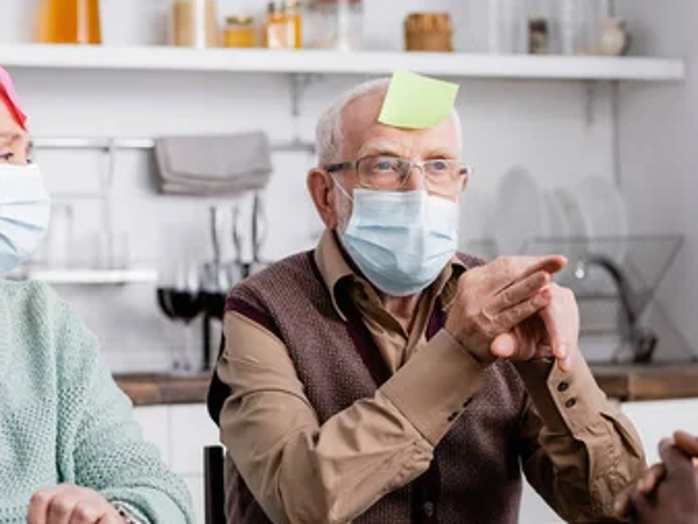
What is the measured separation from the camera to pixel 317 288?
229 cm

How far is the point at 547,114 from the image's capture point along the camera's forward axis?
459 cm

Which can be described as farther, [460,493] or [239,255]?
[239,255]

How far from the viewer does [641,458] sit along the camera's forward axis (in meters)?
2.18

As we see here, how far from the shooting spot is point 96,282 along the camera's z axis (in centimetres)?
401

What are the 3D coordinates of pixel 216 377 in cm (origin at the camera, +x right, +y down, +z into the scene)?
(-18, 16, 225)

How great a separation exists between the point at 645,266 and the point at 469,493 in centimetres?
226

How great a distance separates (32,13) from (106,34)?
0.19m

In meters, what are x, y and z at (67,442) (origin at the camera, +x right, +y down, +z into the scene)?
(-0.35, 0.22, 2.03)

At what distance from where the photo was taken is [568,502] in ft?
7.27

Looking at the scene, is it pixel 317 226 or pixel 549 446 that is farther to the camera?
pixel 317 226

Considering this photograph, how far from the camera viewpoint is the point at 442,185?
2328 mm

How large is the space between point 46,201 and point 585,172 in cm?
263

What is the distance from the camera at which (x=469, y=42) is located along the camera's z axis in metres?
4.44

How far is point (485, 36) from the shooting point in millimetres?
4351

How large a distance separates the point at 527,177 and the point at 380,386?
222 cm

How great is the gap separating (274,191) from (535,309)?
2.26m

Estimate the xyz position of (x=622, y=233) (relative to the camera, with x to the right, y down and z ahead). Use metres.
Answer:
(0.72, -0.08, 4.38)

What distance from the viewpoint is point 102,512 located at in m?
1.71

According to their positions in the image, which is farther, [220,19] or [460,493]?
[220,19]

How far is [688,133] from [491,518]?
234 centimetres
